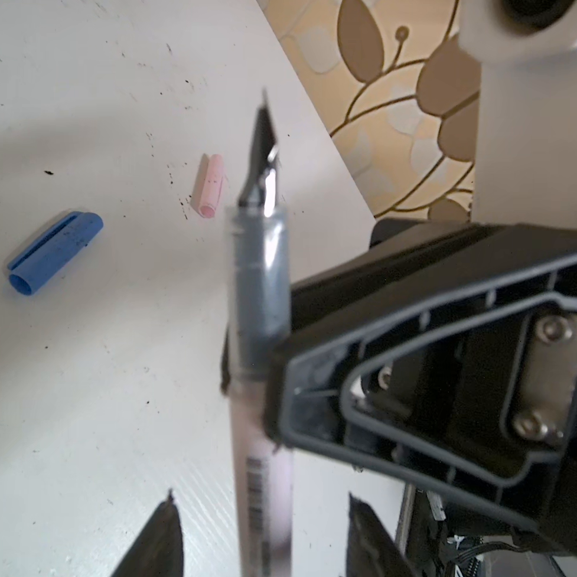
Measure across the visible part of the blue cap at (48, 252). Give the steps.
Physical span ≈ 5.6 cm
Edges: (12, 286), (92, 212)
Apparent span = √((92 - 12)² + (286 - 212)²) = 109 px
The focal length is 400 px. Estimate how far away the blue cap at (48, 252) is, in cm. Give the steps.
Depth = focal length · physical span / apparent span = 400 · 5.6 / 109 = 20.6 cm
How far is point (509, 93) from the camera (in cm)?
10.8
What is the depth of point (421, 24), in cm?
51.0
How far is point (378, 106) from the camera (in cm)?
57.1
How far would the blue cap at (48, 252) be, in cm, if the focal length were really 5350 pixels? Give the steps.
Depth = focal length · physical span / apparent span = 5350 · 5.6 / 109 = 274.9 cm
